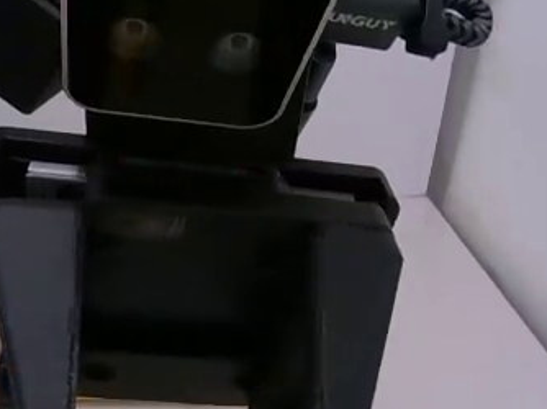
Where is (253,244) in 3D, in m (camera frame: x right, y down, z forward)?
(-0.005, 0.009, 0.146)

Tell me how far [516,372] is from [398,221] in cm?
28.5

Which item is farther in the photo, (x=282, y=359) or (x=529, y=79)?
(x=529, y=79)

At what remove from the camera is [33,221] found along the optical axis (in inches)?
4.84

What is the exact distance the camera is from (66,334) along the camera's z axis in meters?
0.113

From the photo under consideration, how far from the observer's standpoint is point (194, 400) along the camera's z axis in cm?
17.4

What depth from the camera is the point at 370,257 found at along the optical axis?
5.56 inches

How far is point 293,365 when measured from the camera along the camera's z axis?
0.149 m

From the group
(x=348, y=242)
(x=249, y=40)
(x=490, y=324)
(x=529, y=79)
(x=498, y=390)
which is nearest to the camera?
(x=249, y=40)

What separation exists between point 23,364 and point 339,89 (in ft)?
2.476

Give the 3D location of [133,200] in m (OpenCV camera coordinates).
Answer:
(-0.030, -0.001, 0.135)

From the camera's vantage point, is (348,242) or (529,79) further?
(529,79)

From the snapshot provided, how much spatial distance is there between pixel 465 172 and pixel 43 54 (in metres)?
0.727

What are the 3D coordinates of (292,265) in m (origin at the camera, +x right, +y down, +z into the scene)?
(0.004, 0.014, 0.152)

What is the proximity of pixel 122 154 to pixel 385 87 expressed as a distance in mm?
727

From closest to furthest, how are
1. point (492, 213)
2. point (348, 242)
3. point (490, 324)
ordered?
point (348, 242)
point (490, 324)
point (492, 213)

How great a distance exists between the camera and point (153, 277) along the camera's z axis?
14.9 cm

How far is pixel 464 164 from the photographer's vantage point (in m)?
0.856

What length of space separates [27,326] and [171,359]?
0.189ft

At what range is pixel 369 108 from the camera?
85.1 cm

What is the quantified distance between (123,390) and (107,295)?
0.033m

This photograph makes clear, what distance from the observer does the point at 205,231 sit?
142 millimetres

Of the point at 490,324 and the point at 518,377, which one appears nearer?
the point at 518,377
